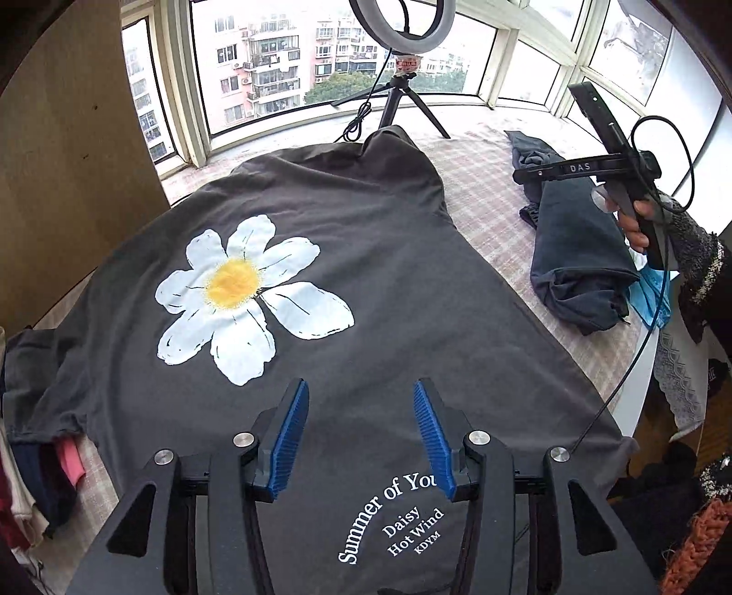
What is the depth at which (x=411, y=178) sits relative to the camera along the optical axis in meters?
0.357

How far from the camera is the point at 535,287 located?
307 mm

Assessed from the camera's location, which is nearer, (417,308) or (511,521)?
(511,521)

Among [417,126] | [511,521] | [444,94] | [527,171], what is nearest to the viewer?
[511,521]

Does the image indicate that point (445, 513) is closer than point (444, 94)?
Yes

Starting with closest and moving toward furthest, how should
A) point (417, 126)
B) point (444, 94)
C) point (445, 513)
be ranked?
point (445, 513), point (417, 126), point (444, 94)

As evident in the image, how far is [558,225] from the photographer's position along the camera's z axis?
30.3cm

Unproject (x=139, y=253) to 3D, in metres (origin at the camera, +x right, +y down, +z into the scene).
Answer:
(-0.277, -0.069, 0.266)

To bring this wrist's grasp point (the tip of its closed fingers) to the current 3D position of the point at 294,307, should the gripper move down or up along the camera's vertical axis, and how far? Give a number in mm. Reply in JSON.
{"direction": "up", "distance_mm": 36}

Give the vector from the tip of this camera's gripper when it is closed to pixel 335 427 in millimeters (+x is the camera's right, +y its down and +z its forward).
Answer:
(-21, 62, 84)

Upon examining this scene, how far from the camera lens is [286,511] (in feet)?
0.575

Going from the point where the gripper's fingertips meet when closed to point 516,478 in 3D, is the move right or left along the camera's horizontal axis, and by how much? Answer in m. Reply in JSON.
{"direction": "right", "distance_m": 0.044}

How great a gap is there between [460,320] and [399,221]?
147mm

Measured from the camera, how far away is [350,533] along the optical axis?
0.561ft

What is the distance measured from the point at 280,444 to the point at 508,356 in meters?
0.255

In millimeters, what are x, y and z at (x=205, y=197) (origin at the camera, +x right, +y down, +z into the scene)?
(-212, -151, 317)

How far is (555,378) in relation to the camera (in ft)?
0.819

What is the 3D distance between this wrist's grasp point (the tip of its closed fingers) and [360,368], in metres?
0.113

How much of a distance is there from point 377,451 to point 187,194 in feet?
1.390

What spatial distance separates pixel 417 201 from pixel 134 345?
1.266 feet

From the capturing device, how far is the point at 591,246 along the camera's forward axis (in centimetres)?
28.0

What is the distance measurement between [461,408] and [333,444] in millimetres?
116

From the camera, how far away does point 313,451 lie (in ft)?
0.668

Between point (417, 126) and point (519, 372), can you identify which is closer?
point (519, 372)

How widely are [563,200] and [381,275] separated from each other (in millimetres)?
292

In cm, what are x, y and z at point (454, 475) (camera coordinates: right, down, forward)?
(2.5, 4.5, 6.4)

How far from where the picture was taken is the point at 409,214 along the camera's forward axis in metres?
0.347
